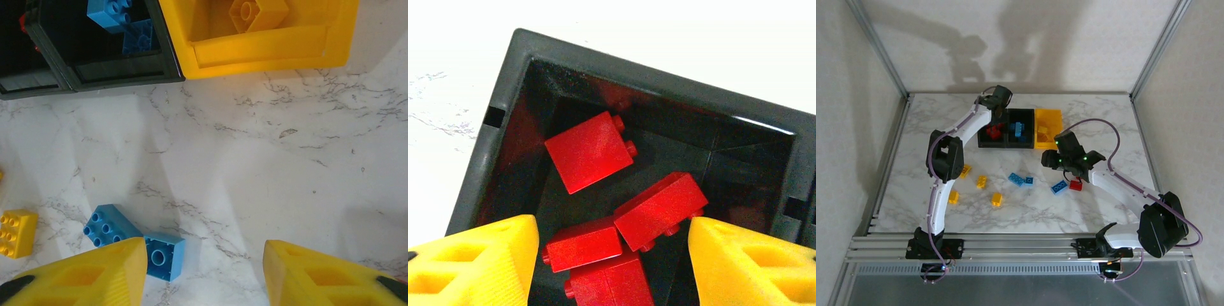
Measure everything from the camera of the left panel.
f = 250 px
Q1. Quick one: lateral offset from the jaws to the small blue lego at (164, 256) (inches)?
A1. Approximately 1.3 in left.

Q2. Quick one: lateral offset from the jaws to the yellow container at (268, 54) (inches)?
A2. Approximately 1.7 in right.

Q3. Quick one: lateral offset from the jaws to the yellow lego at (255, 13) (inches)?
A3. Approximately 1.5 in right.

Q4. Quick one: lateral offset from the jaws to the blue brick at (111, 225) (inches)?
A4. Approximately 3.4 in left.

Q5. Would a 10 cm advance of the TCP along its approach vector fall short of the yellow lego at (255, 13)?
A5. yes

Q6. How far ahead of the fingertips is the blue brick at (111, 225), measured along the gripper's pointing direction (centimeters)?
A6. It's 11.0 cm.

